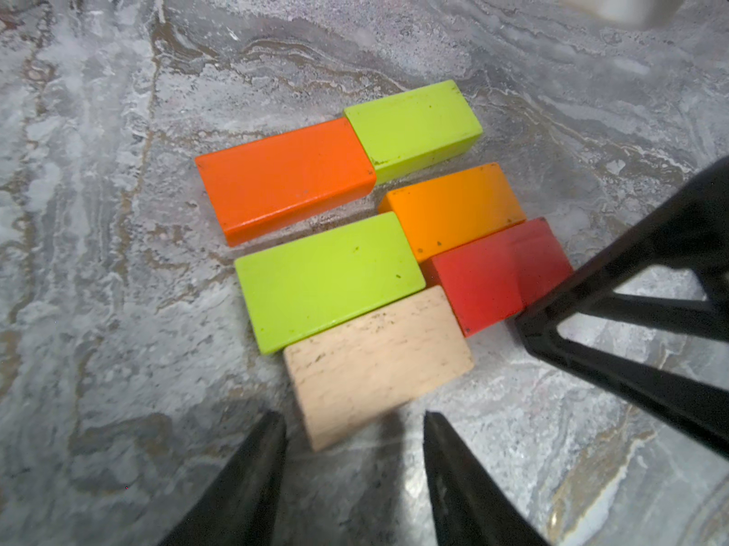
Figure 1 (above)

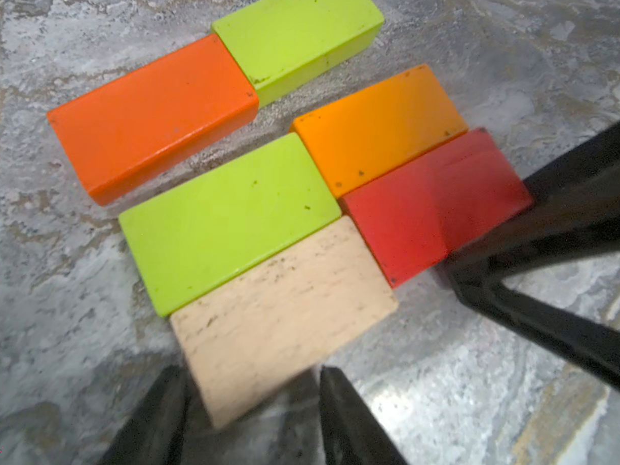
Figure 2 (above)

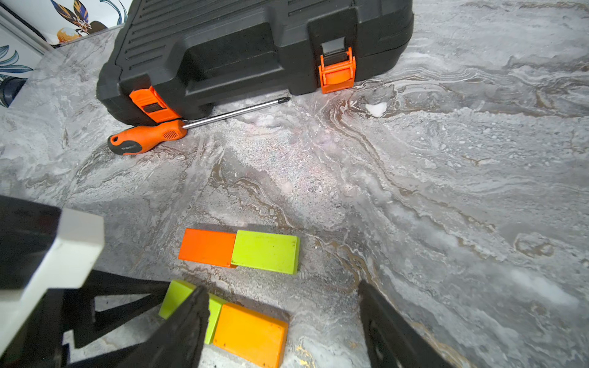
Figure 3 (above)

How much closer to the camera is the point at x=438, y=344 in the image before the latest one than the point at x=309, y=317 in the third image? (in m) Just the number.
0.056
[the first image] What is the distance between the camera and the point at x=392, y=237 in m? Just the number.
0.103
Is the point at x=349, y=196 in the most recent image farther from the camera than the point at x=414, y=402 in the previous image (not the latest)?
Yes.
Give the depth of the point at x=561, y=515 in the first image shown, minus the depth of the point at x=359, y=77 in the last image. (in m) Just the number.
-0.121
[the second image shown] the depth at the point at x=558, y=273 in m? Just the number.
0.132
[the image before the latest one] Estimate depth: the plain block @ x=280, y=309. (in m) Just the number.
0.091
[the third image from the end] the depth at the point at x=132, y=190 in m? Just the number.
0.097
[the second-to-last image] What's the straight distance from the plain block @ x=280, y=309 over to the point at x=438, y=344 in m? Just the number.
0.053
